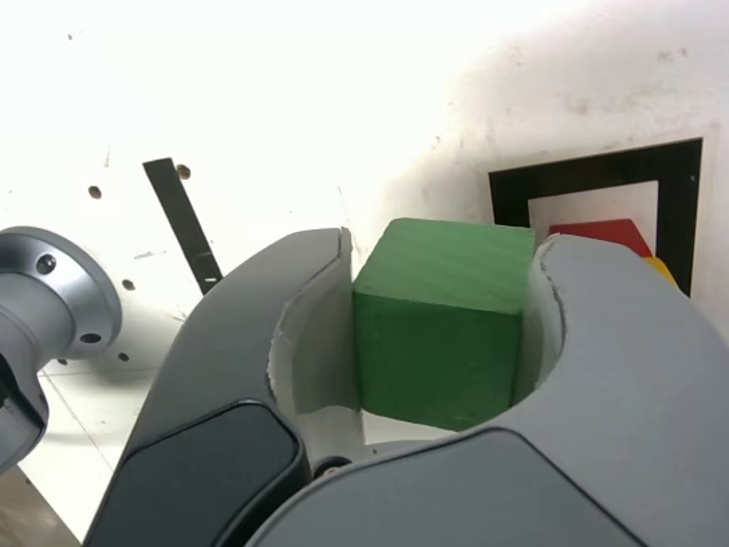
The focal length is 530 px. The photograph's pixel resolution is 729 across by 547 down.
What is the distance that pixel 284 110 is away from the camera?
0.890 feet

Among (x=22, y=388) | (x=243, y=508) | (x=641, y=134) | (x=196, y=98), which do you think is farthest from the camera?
(x=22, y=388)

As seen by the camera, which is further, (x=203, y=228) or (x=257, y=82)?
(x=203, y=228)

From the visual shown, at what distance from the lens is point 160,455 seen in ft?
0.222

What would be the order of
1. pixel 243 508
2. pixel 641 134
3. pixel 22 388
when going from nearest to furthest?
pixel 243 508, pixel 641 134, pixel 22 388

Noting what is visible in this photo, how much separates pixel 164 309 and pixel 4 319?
93 millimetres

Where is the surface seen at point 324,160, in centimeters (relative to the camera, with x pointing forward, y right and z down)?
(28.1, -2.1, -6.1)

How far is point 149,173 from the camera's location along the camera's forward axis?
30.4 cm

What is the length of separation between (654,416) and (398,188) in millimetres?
231

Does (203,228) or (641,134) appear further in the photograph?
(203,228)

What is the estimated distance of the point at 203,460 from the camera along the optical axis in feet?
0.218

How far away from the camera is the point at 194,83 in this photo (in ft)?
0.893

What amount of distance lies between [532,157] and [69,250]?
0.289m

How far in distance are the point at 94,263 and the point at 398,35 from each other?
0.243 m

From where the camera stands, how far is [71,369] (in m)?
0.405

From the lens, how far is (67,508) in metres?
0.518

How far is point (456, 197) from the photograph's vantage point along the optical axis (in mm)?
280

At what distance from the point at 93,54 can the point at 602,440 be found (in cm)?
30.5

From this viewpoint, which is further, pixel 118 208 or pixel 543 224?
pixel 118 208

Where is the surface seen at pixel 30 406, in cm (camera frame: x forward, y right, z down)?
(30.7, -20.2, 8.1)

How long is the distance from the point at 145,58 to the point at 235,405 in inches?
10.02

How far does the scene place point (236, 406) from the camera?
7.3cm

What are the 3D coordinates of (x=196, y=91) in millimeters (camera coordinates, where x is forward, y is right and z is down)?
(274, -89, -96)
